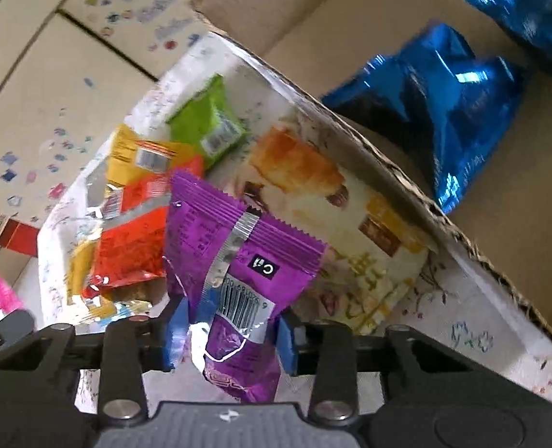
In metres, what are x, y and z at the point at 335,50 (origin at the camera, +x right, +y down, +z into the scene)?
(0.044, -0.120, 0.227)

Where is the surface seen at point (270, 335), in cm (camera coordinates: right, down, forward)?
(-0.1, 3.6, 11.3)

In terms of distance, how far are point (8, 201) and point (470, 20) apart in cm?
50.5

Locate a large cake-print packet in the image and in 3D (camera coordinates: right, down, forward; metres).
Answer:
(336,206), at (0.026, -0.008, 0.155)

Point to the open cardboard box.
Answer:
(495, 264)

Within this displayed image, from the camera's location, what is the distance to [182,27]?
0.333 m

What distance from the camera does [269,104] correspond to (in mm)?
255

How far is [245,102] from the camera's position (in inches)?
10.64

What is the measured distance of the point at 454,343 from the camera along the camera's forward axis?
0.484ft

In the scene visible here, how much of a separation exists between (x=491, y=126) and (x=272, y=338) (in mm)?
124

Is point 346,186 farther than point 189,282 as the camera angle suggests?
Yes

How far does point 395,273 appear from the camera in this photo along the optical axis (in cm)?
14.4

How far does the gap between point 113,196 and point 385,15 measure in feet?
0.803

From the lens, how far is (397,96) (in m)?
0.150

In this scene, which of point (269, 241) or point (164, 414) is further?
point (269, 241)

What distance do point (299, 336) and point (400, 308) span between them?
0.286 feet

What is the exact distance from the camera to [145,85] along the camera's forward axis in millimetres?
359

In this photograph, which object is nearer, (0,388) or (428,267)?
(0,388)

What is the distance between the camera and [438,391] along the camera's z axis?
0.198 ft

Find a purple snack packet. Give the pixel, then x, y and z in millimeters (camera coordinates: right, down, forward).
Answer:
[235,264], at (-13, 13, 117)
